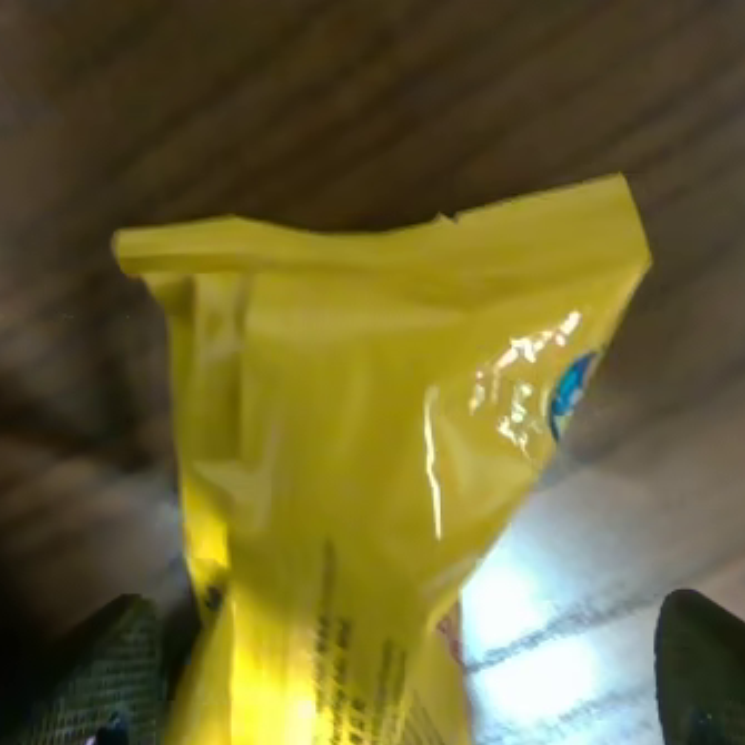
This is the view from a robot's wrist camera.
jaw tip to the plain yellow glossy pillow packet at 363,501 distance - 1.0 inches
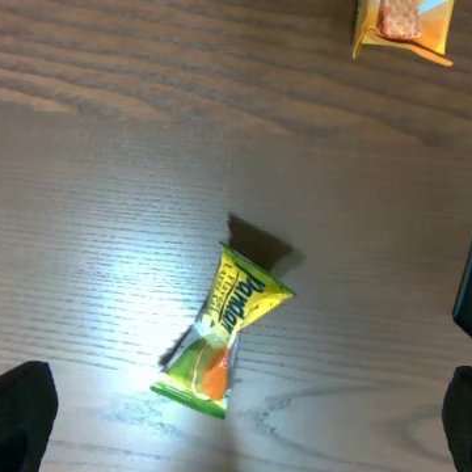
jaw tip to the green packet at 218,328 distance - 7.1 inches
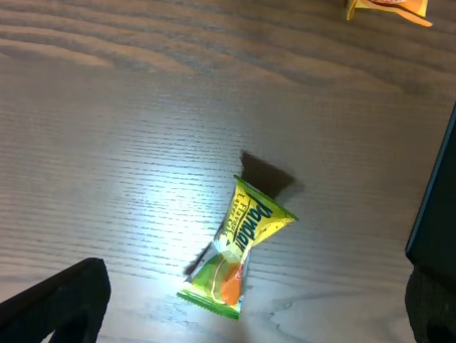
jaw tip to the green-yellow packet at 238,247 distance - 6.1 inches
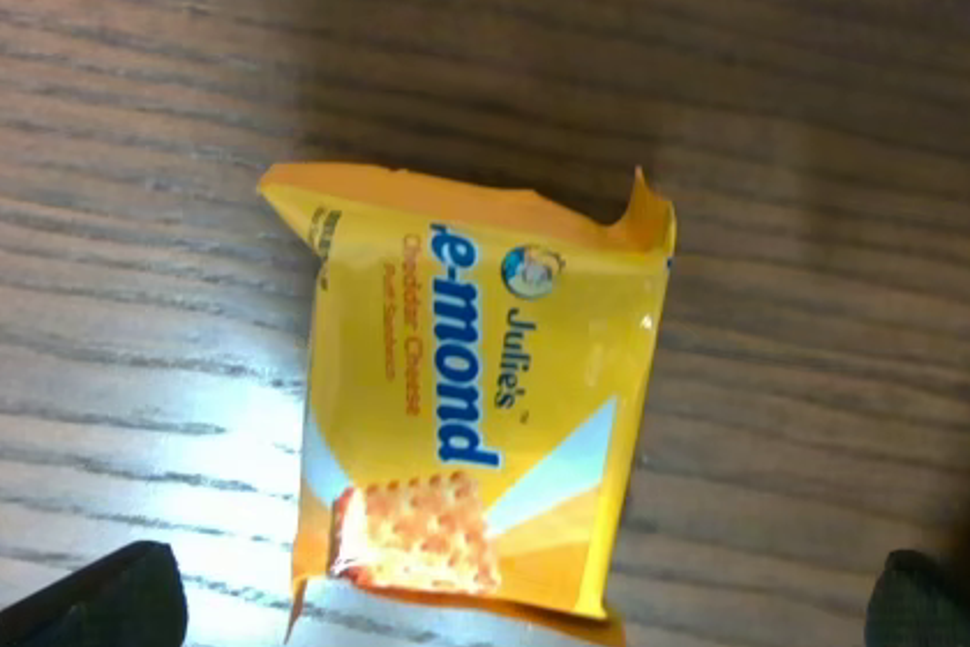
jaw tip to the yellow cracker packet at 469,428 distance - 0.9 inches
